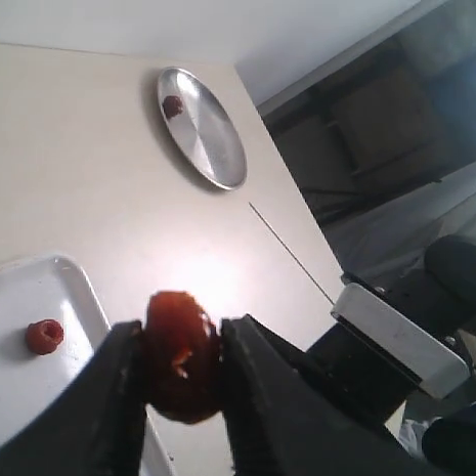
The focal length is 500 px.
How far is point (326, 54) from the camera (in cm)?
136.5
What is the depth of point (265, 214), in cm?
81.5
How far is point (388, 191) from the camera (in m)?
2.353
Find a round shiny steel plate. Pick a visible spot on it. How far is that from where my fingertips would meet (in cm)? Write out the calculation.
Where the fingertips would meet: pixel (180, 357), depth ≈ 12.0 cm
Round shiny steel plate: pixel (199, 123), depth ≈ 76.2 cm
Ahead = object depth - fingertip depth = 76.2 - 12.0 = 64.2 cm
Right of the fingertips ≈ 3.7 cm
Down from the fingertips ≈ -18.3 cm
Total distance = √(ahead² + right² + down²) = √(64.2² + 3.7² + (-18.3)²) = 66.9 cm
